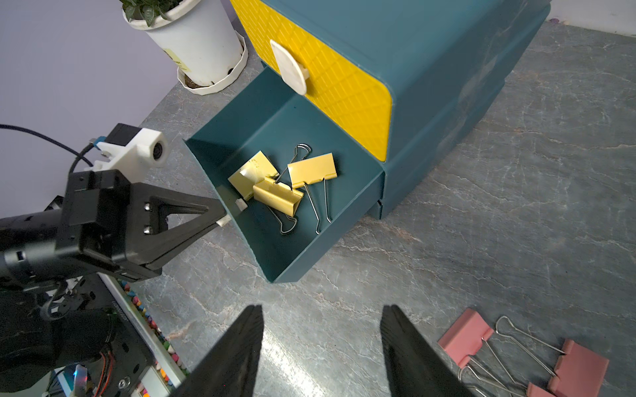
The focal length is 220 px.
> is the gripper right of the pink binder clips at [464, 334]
Nope
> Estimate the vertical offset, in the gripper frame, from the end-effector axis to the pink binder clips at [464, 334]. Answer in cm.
The gripper's vertical error to the pink binder clips at [464, 334], expressed in its own frame, is 13.7 centimeters down.
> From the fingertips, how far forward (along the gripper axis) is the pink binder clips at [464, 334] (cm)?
The pink binder clips at [464, 334] is 8.4 centimeters ahead.
